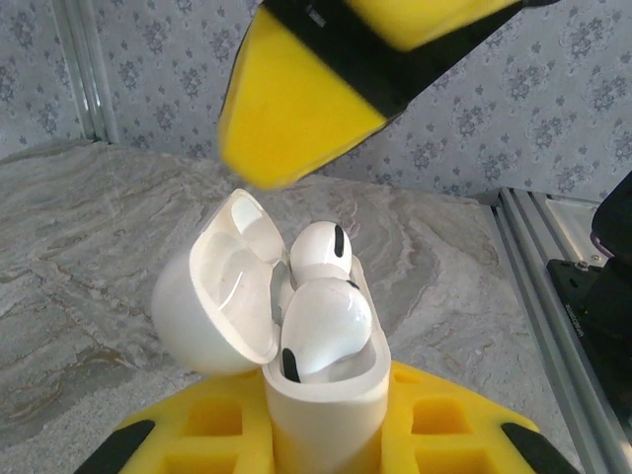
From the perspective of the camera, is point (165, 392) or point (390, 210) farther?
point (390, 210)

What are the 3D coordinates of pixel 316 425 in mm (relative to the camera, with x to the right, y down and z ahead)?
(0, 26, 54)

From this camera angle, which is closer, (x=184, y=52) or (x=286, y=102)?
(x=286, y=102)

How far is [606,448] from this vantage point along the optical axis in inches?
10.65

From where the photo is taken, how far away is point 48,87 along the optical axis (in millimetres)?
625

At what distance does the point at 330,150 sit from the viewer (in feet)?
0.218

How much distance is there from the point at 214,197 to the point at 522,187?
19.00 inches

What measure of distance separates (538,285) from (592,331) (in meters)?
0.078

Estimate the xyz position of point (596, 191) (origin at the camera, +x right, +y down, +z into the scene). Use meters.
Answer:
(0.443, -0.072, 0.600)

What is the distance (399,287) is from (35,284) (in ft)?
1.139

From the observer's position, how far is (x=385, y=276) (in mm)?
409

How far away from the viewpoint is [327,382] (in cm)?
5.9

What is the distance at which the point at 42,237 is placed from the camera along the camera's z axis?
0.413 m

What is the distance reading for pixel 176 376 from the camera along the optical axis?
0.942 feet

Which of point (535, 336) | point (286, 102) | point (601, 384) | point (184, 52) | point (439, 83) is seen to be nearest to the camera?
point (286, 102)

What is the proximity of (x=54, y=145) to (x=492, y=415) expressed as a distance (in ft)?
2.427

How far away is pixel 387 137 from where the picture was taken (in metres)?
0.629

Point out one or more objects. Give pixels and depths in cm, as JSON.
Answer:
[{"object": "white case", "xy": [321, 396], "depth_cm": 5.3}]
